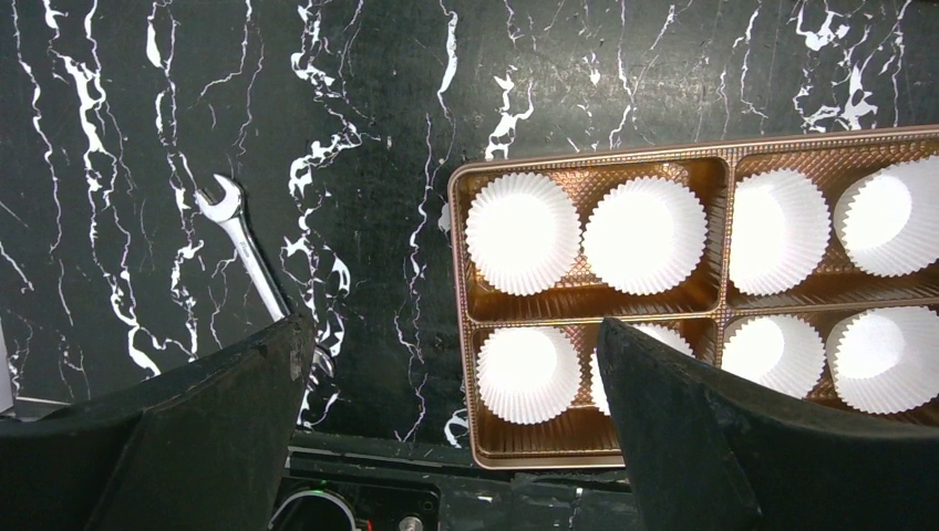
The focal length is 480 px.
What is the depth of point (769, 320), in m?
0.305
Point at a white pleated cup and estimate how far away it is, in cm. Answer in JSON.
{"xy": [781, 231], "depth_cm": 29.2}
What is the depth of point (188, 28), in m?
0.312
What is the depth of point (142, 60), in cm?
31.9
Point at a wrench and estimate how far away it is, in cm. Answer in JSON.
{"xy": [223, 210], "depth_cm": 33.7}
